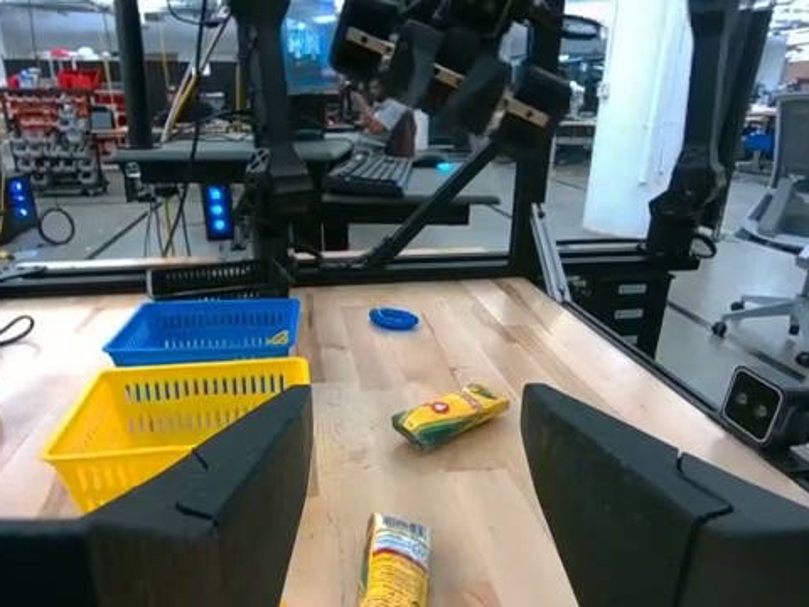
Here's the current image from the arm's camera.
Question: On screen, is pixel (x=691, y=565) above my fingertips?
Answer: no

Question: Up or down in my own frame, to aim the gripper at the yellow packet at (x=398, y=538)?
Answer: down

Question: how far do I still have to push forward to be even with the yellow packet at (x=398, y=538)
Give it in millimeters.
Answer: 132

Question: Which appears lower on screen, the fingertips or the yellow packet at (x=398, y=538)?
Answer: the yellow packet at (x=398, y=538)

